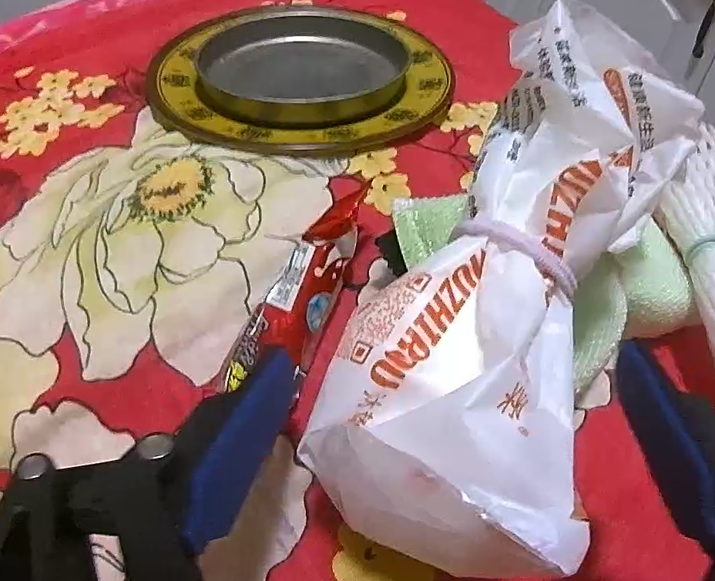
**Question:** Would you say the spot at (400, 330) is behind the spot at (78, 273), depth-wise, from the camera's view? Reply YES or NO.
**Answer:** NO

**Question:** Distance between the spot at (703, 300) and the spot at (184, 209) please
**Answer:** 8.5 inches

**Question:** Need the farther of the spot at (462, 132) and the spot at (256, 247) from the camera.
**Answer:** The spot at (462, 132)

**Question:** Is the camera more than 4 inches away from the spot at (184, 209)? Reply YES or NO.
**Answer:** YES

